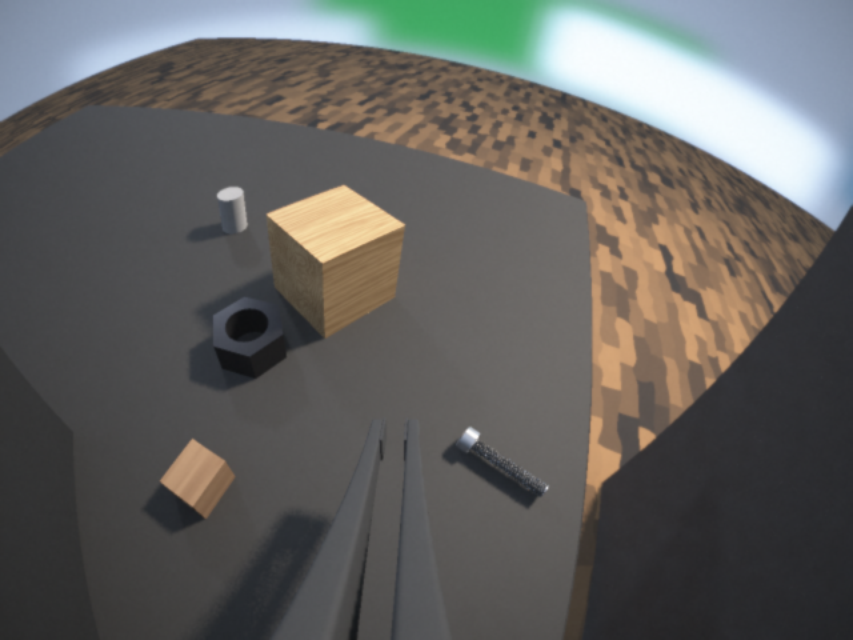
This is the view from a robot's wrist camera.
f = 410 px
<question>Say whether the arm needs to shift left or right to align with the block at x=199, y=478. Answer in a sentence.</question>
<answer>To reach the block at x=199, y=478, the hand has to go left.</answer>
<question>What's the distance between the gripper's fingertips and the nut? Answer in a sentence.</question>
<answer>The separation between the fingertips and the nut measures 12.1 cm.</answer>
<question>Could you tell me the side and height adjustment to line the gripper up with the bolt? Answer in a sentence.</question>
<answer>The lateral and vertical move bringing the gripper in line with the bolt is 4.7 cm to the right and 3.4 cm down.</answer>
<question>left or right to line up w/ the cap? Answer in a sentence.</question>
<answer>With respect to the fingers, the cap is located on the left.</answer>
<question>Does the cube at x=335, y=258 appear on the left or right relative to the tool tip? Answer in a sentence.</question>
<answer>Aligning the TCP with the cube at x=335, y=258 requires a shift to the left.</answer>
